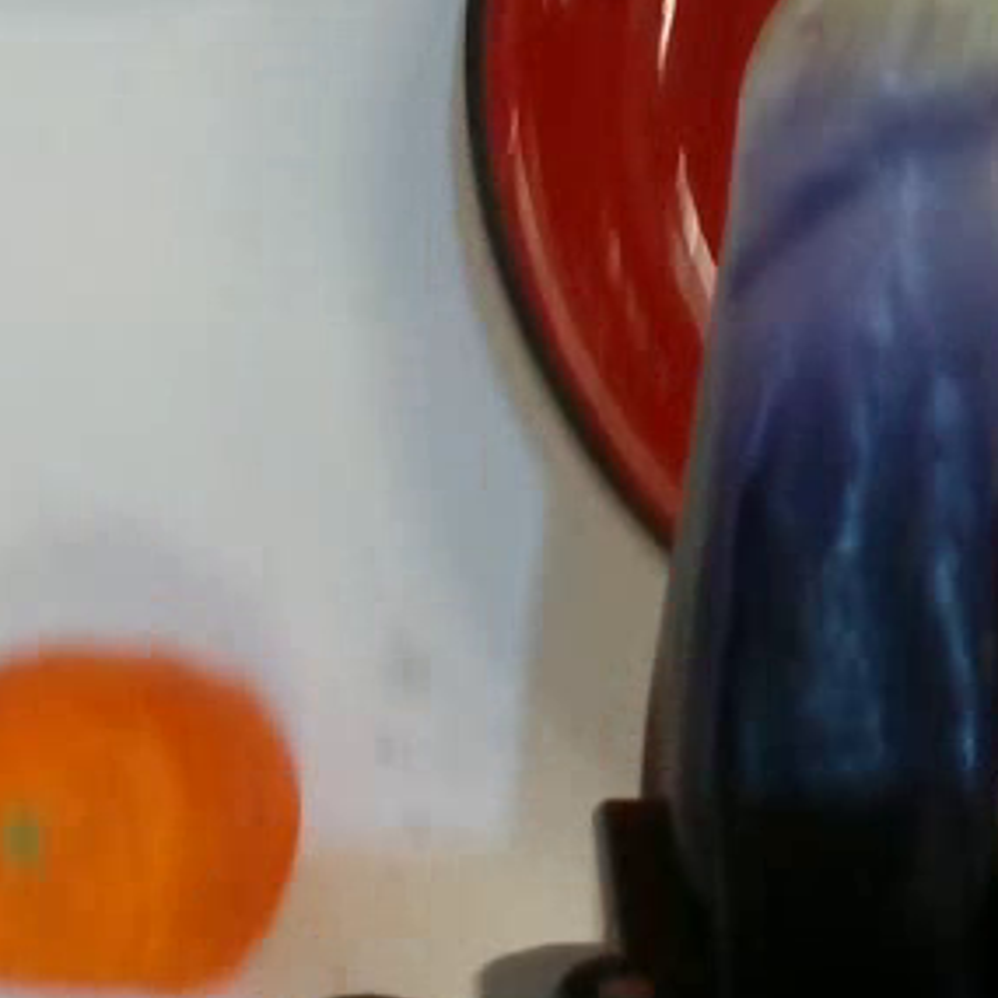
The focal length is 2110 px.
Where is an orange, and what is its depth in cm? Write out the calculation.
Pixel: (92, 821)
Endpoints: (86, 993), (104, 647)
Apparent size = √((104 - 86)² + (993 - 647)²) = 346 px
Physical size ≈ 5.2 cm
Depth = focal length · physical size / apparent size = 2110 · 5.2 / 346 = 31.7 cm
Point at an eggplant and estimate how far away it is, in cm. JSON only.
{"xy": [866, 474], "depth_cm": 15.4}
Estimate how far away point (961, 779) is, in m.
0.16
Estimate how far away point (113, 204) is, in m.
0.38
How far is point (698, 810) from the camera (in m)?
0.16
